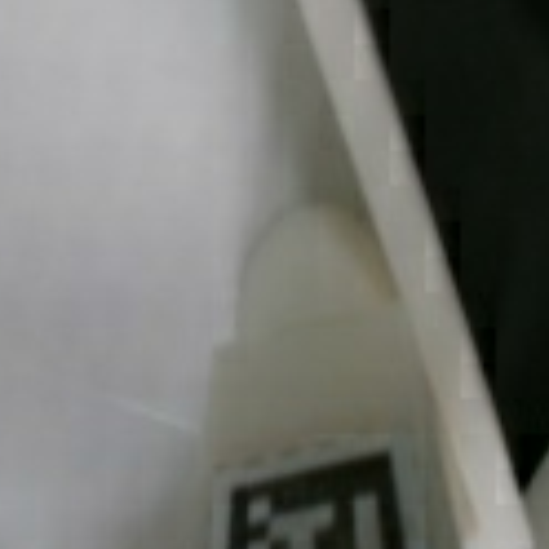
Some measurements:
At what distance from the camera does the point at (484,312) appear (cm)?
13.4
If I'm looking through this camera, how far away is the point at (139,236) (cm)?
13.3
Determine the distance from the white panel at (11,232) to the point at (356,210). Report lengths in cm.
6.5
How far do you reckon the point at (139,236) is from the point at (343,152) (cm)?
3.9
Is the white panel at (11,232) nearer than 21 cm to the camera or not?
Yes.
